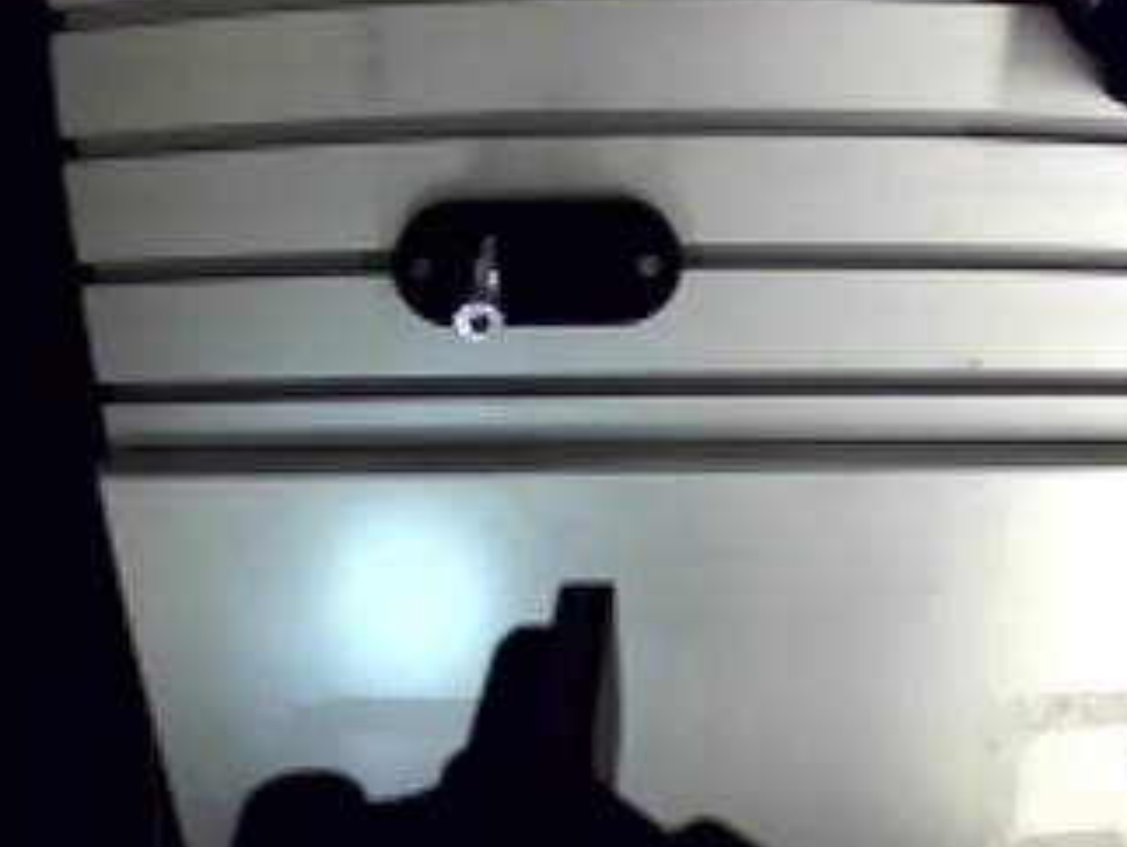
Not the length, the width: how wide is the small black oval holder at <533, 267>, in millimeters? Approximately 46 millimeters
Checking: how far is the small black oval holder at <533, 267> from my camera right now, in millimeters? Approximately 466 millimeters
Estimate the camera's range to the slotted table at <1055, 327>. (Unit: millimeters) Approximately 502 millimeters
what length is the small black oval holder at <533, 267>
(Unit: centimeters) Approximately 11 centimeters
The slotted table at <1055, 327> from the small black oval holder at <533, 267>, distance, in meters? Approximately 0.20 meters
